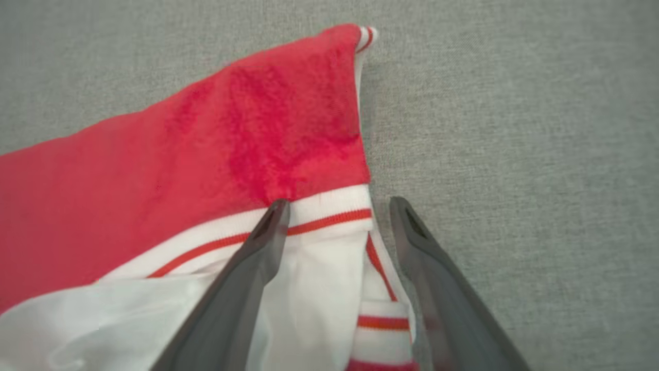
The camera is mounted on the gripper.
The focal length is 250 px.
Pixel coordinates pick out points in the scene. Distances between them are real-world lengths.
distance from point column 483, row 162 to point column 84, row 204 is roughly 187 millimetres
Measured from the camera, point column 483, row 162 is 104 millimetres away.
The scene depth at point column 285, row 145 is 105 millimetres.
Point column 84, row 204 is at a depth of 122 millimetres.
